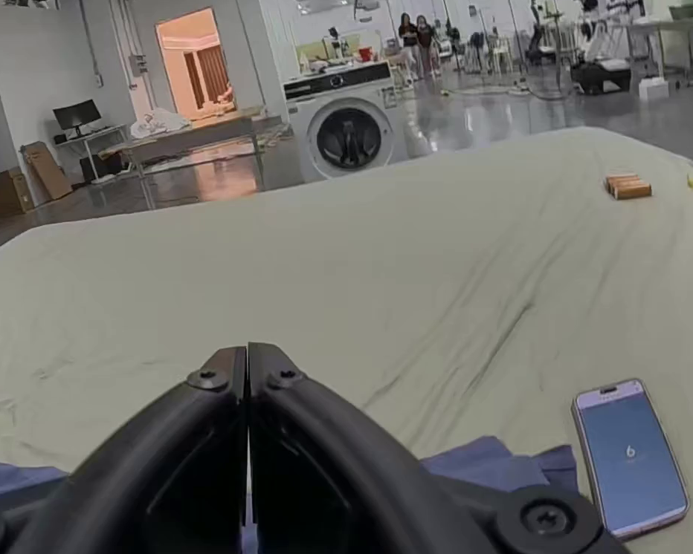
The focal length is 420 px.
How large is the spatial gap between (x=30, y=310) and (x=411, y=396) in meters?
0.756

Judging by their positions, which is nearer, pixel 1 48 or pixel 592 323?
pixel 592 323

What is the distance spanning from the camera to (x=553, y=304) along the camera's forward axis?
507 millimetres

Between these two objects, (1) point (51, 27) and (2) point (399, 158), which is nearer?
(2) point (399, 158)

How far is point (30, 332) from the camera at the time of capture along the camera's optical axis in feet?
2.087

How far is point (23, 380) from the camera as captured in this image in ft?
1.672

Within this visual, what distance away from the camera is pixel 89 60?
216.01 inches

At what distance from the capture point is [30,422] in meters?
0.433

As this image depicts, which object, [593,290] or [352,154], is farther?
[352,154]

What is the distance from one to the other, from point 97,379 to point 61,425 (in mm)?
95

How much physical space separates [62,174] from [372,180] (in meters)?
5.815

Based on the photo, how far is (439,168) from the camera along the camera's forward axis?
109.0 cm

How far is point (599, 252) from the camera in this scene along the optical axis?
0.571 m

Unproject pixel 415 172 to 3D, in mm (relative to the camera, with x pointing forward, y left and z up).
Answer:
(1094, -187, 267)

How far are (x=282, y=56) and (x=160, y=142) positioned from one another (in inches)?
215.10

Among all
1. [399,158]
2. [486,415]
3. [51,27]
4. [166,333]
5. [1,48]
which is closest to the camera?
[486,415]

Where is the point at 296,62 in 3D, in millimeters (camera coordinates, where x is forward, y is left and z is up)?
(7144, 845, 3994)

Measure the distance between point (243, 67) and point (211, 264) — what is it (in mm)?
6688

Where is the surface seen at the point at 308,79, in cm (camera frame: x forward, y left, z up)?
(204.5, 17.5, 102.9)

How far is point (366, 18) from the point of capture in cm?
729.2

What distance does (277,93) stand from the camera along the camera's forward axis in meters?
6.571

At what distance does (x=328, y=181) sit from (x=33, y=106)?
232.49 inches

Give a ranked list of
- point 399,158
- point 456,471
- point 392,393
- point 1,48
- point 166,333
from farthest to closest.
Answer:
point 1,48, point 399,158, point 166,333, point 392,393, point 456,471
